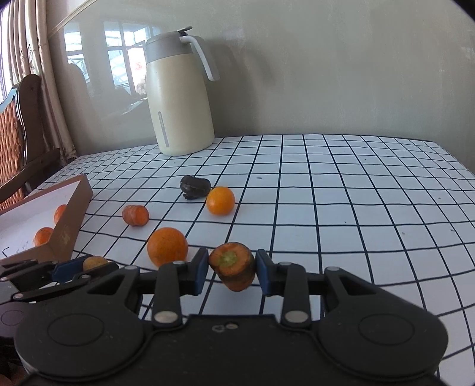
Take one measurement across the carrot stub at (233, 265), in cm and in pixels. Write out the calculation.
Physical size ≈ 2.4 cm
Endpoints: (219, 277), (251, 253)
Size in pixels = √((251 − 219)² + (277 − 253)²) = 40 px
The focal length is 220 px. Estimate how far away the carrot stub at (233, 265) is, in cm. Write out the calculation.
Distance = focal length × physical size / size in pixels = 220 × 2.4 / 40 = 13.2 cm
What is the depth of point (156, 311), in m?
0.06
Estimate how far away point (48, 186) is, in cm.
48.0
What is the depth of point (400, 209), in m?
0.22
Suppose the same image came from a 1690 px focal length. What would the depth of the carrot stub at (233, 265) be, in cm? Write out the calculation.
Distance = focal length × physical size / size in pixels = 1690 × 2.4 / 40 = 101.4 cm
